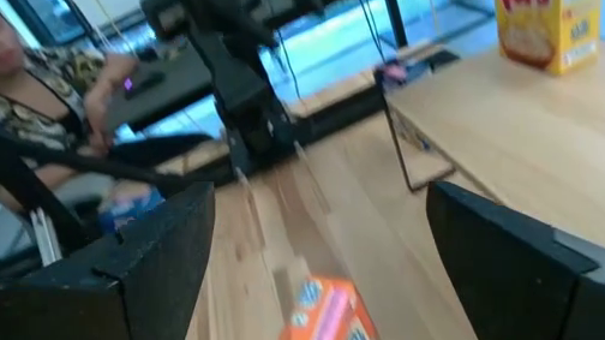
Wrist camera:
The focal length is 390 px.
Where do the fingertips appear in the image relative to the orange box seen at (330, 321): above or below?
Above.
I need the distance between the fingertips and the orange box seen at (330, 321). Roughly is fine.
20 centimeters.
